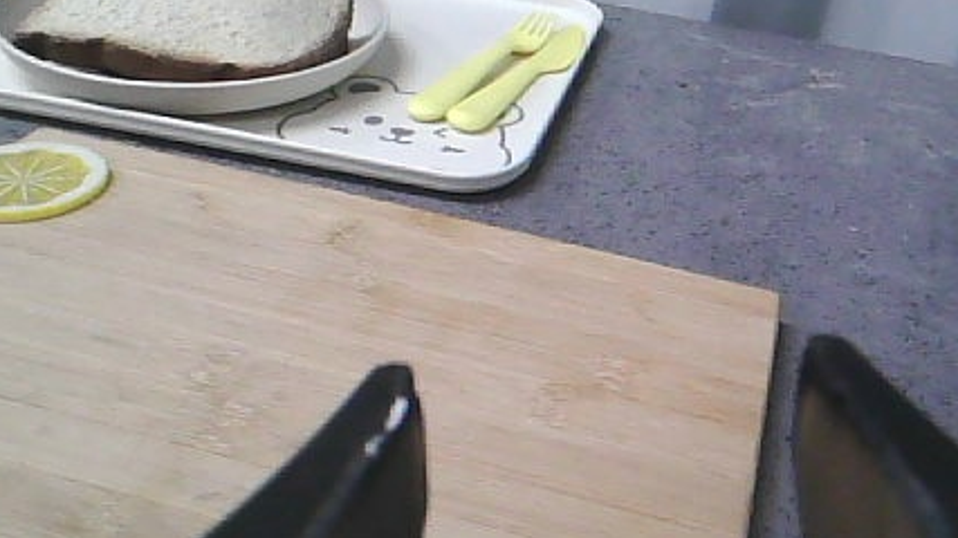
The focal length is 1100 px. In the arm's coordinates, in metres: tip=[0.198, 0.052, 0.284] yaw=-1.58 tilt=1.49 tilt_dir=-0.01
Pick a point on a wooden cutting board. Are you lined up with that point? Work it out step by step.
Wooden cutting board: at (106, 368)
Going straight down, the gripper lands: below the picture
Offset right in the picture ≈ -0.149 m
Offset up in the picture ≈ 0.194 m
Picture right, in the arm's axes = (cos(yaw), sin(yaw)) = (cos(-1.58), sin(-1.58)) = (-0.009, -1.000)
Picture up, in the arm's axes = (-sin(yaw), cos(yaw)) = (1.000, -0.009)
Move = offset right × picture right + offset up × picture up = -0.149 × (-0.009, -1.000) + 0.194 × (1.000, -0.009) = (0.195, 0.147) m
Target = tip + move = (0.198, 0.052) + (0.195, 0.147) = (0.393, 0.199) m
Length of the move = √(0.195² + 0.147²) = 0.244 m
Lined up (within 0.02 m)? 0.244 ≥ 0.02, so no
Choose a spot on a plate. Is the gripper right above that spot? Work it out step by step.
Plate: at (241, 95)
Going straight down, the gripper lands: below the picture
Offset right in the picture ≈ -0.163 m
Offset up in the picture ≈ 0.385 m
Picture right, in the arm's axes = (cos(yaw), sin(yaw)) = (cos(-1.58), sin(-1.58)) = (-0.009, -1.000)
Picture up, in the arm's axes = (-sin(yaw), cos(yaw)) = (1.000, -0.009)
Move = offset right × picture right + offset up × picture up = -0.163 × (-0.009, -1.000) + 0.385 × (1.000, -0.009) = (0.386, 0.160) m
Target = tip + move = (0.198, 0.052) + (0.386, 0.160) = (0.584, 0.212) m
Length of the move = √(0.386² + 0.160²) = 0.418 m
Lined up (within 0.02 m)? 0.418 ≥ 0.02, so no
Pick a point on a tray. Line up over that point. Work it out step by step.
Tray: at (357, 128)
Going straight down, the gripper lands: below the picture
Offset right in the picture ≈ -0.112 m
Offset up in the picture ≈ 0.399 m
Picture right, in the arm's axes = (cos(yaw), sin(yaw)) = (cos(-1.58), sin(-1.58)) = (-0.009, -1.000)
Picture up, in the arm's axes = (-sin(yaw), cos(yaw)) = (1.000, -0.009)
Move = offset right × picture right + offset up × picture up = -0.112 × (-0.009, -1.000) + 0.399 × (1.000, -0.009) = (0.400, 0.108) m
Target = tip + move = (0.198, 0.052) + (0.400, 0.108) = (0.598, 0.160) m
Length of the move = √(0.400² + 0.108²) = 0.414 m
Lined up before moving (within 0.02 m)? 0.414 ≥ 0.02, so no
